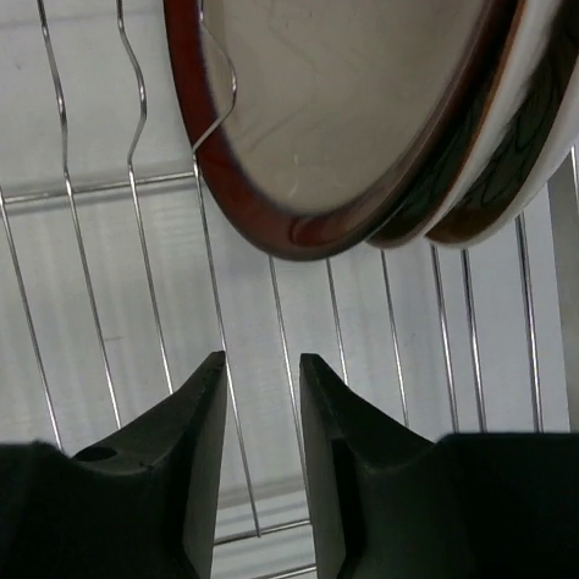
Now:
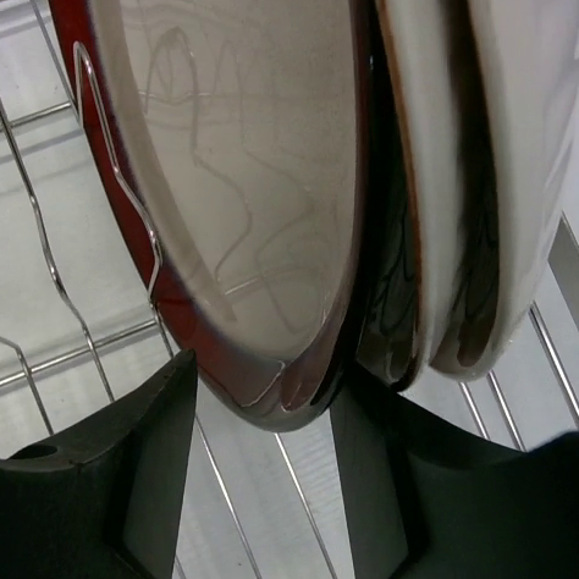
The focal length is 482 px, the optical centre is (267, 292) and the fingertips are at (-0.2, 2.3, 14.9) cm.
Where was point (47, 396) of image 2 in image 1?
[82, 223]
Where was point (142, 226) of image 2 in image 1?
[205, 82]
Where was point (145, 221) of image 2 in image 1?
[220, 75]
